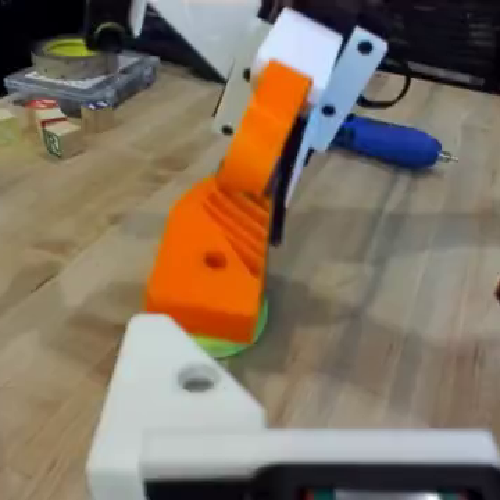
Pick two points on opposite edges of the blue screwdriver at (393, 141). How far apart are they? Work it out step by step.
Actual size ≈ 4.7 cm
Edges: (387, 163), (399, 125)
Size in the image = √((399 - 387)² + (163 - 125)²) = 40 px
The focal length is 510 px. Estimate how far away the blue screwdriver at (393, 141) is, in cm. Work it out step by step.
Depth = focal length × actual size / size in the image = 510 × 4.7 / 40 = 59.9 cm
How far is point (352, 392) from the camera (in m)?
0.35
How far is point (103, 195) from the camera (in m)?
0.52
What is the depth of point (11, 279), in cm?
40.9
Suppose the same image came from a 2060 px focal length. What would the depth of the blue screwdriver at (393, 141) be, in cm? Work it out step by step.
Depth = focal length × actual size / size in the image = 2060 × 4.7 / 40 = 242.1 cm
